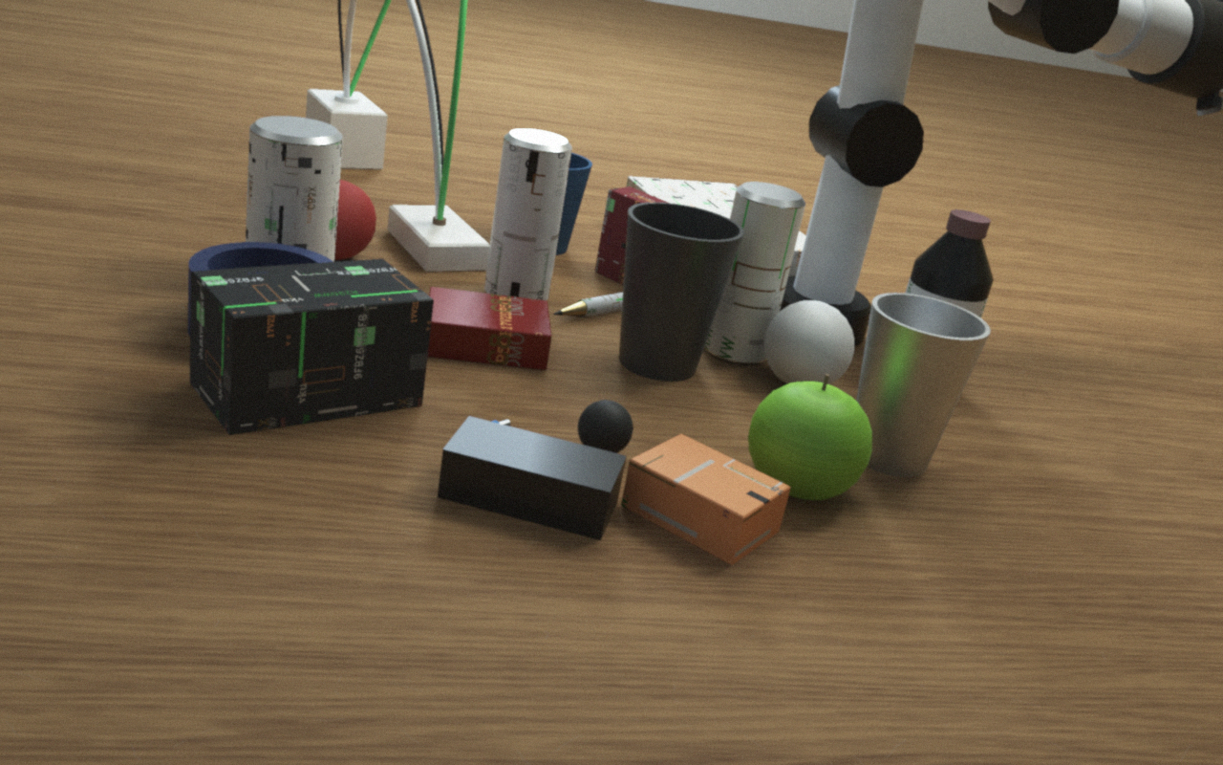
Question: depth from camera for the can at 293,183
Tell me briefly.
Answer: Its depth is about 0.828 m.

Question: The spot at 782,238 vs the spot at 769,523: is the first one nearer the camera? (yes/no)
Answer: no

Question: Measured from the camera, is the spot at 910,400 farther than the box at 705,497? (yes/no)
Answer: yes

Question: How much farther off is the spot at 500,209 than the spot at 868,333? Tell me briefly.
Answer: Depth difference is 0.144 m.

Question: Need to know the nearer one: the spot at 392,671 or the spot at 1143,132. Tell me briefly.
Answer: The nearer one is the spot at 392,671.

Question: How far would I have to move to get from the spot at 910,400 to the box at 705,497 in a straight line? Tell me briefly.
Answer: Approximately 0.181 m.

